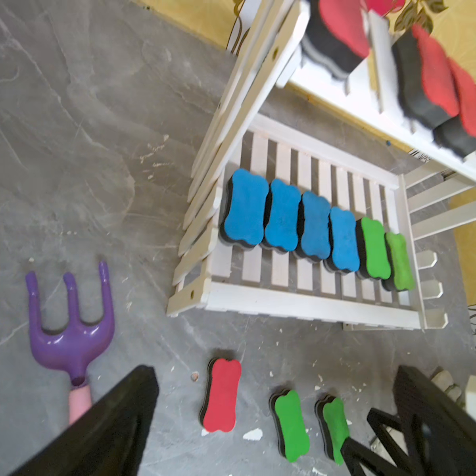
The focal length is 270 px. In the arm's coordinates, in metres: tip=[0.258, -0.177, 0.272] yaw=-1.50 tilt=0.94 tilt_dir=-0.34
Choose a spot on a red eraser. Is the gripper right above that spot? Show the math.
Red eraser: pixel (226, 369)
Spot straight below the gripper: (163, 352)
Gap right in the image ≈ 0.072 m
Gap up in the image ≈ -0.019 m
Image right, in the arm's axes = (cos(yaw), sin(yaw)) = (cos(-1.50), sin(-1.50)) = (0.071, -0.997)
Image up, in the arm's axes = (-sin(yaw), cos(yaw)) = (0.997, 0.071)
Move = gap right × image right + gap up × image up = 0.072 × (0.071, -0.997) + (-0.019) × (0.997, 0.071) = (-0.014, -0.073) m
Goal = tip + move = (0.258, -0.177) + (-0.014, -0.073) = (0.244, -0.250) m
Length of the move = √((-0.014)² + (-0.073)²) = 0.074 m
Lined up (within 0.02 m)? 0.074 ≥ 0.02, so no
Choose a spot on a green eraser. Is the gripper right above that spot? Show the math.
Green eraser: pixel (400, 281)
Spot straight below the gripper: (163, 352)
Gap right in the image ≈ 0.243 m
Gap up in the image ≈ 0.074 m
Image right, in the arm's axes = (cos(yaw), sin(yaw)) = (cos(-1.50), sin(-1.50)) = (0.071, -0.997)
Image up, in the arm's axes = (-sin(yaw), cos(yaw)) = (0.997, 0.071)
Move = gap right × image right + gap up × image up = 0.243 × (0.071, -0.997) + 0.074 × (0.997, 0.071) = (0.091, -0.237) m
Goal = tip + move = (0.258, -0.177) + (0.091, -0.237) = (0.349, -0.414) m
Length of the move = √(0.091² + (-0.237)²) = 0.254 m
Lined up (within 0.02 m)? 0.254 ≥ 0.02, so no
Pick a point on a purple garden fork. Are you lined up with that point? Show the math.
Purple garden fork: pixel (67, 351)
Spot straight below the gripper: (163, 352)
Gap right in the image ≈ -0.094 m
Gap up in the image ≈ 0.004 m
Image right, in the arm's axes = (cos(yaw), sin(yaw)) = (cos(-1.50), sin(-1.50)) = (0.071, -0.997)
Image up, in the arm's axes = (-sin(yaw), cos(yaw)) = (0.997, 0.071)
Move = gap right × image right + gap up × image up = -0.094 × (0.071, -0.997) + 0.004 × (0.997, 0.071) = (-0.003, 0.094) m
Goal = tip + move = (0.258, -0.177) + (-0.003, 0.094) = (0.255, -0.083) m
Length of the move = √((-0.003)² + 0.094²) = 0.094 m
Lined up (within 0.02 m)? 0.094 ≥ 0.02, so no
